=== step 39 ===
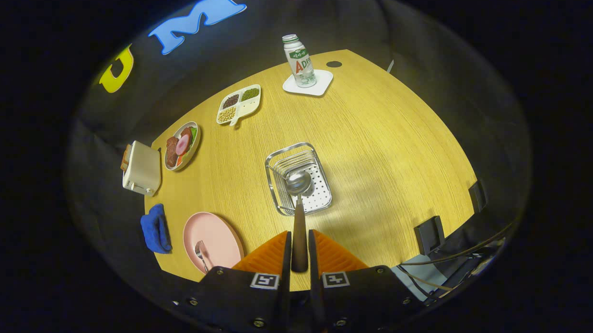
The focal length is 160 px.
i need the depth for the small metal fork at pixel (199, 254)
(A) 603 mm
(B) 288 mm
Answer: B
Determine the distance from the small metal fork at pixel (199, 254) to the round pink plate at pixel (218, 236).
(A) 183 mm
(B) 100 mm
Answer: B
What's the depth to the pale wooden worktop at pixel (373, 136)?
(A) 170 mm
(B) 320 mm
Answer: B
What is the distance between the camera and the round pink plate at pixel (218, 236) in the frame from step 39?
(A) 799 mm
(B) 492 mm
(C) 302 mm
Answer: C
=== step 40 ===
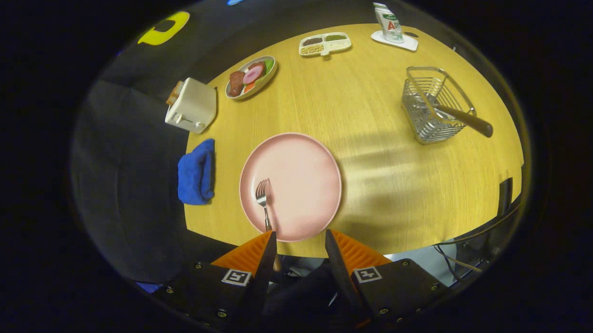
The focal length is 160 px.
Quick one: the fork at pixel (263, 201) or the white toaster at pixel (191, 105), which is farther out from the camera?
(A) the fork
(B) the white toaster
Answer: B
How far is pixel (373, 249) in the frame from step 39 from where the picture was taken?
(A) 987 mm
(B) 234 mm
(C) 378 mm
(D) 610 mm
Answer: B
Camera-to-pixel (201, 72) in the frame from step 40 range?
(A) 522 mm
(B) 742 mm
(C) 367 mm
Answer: A
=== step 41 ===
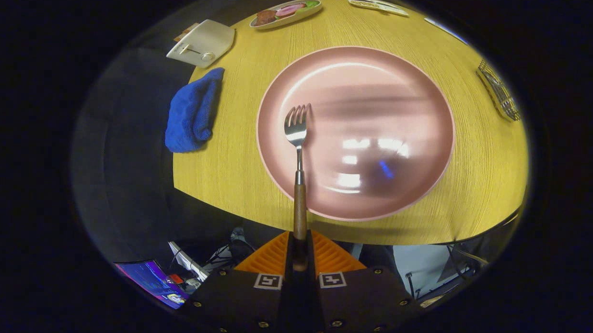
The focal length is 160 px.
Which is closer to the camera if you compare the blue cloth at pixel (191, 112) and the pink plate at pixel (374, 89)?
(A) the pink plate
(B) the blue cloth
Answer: A
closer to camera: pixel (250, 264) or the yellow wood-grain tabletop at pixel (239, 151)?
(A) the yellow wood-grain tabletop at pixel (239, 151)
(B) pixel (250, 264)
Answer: B
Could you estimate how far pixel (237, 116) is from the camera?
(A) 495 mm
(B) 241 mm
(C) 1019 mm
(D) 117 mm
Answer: B
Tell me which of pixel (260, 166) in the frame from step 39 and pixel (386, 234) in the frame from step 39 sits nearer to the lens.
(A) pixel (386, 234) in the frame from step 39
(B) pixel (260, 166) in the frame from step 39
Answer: A
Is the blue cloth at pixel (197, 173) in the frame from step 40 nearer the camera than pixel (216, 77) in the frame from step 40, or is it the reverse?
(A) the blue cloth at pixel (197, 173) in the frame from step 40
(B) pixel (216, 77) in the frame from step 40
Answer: A
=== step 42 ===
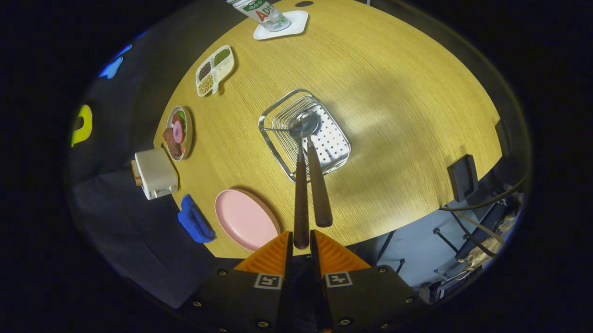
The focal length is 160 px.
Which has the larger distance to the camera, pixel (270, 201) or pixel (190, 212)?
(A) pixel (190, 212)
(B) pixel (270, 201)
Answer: A
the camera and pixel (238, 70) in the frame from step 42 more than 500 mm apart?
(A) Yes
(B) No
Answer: B
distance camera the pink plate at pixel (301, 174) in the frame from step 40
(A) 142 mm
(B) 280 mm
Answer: B
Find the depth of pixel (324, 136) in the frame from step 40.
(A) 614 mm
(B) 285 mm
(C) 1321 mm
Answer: B
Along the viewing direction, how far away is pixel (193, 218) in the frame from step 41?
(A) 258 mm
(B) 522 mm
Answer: B
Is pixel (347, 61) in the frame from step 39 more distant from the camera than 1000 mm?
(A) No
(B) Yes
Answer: A
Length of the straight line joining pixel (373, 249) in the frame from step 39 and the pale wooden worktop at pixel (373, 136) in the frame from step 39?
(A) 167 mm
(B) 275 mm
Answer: B
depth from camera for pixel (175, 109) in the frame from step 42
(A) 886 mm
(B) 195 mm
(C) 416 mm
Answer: C
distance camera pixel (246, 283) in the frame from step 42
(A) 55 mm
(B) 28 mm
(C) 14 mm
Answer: A
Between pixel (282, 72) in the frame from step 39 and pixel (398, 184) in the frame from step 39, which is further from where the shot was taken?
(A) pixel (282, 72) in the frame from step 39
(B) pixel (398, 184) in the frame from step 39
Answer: A
